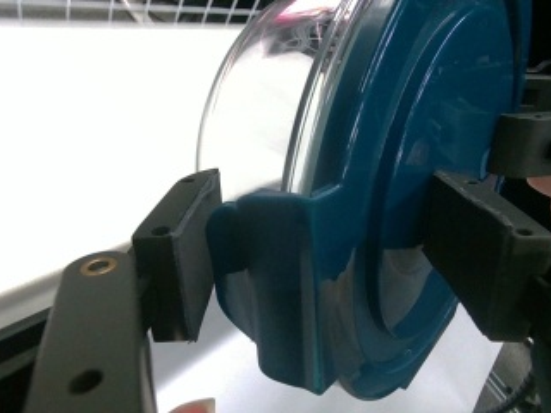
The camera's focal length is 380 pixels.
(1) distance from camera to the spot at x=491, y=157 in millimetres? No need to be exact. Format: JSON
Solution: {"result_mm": 147}
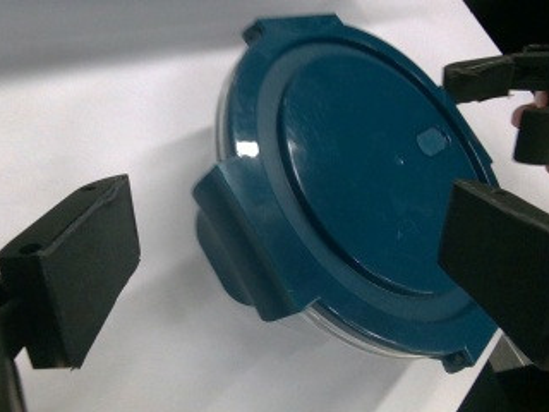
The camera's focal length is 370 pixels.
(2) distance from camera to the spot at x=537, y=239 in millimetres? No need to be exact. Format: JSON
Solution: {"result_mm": 74}
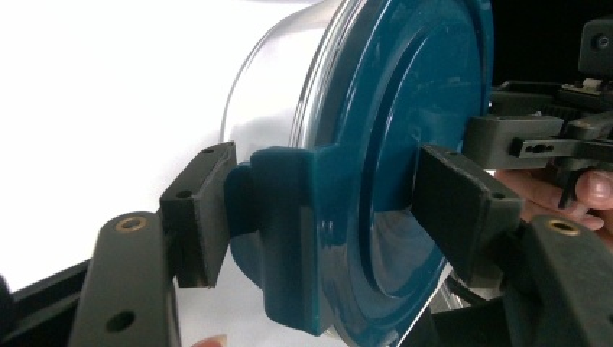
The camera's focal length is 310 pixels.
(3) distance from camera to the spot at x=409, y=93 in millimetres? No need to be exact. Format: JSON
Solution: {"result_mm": 96}
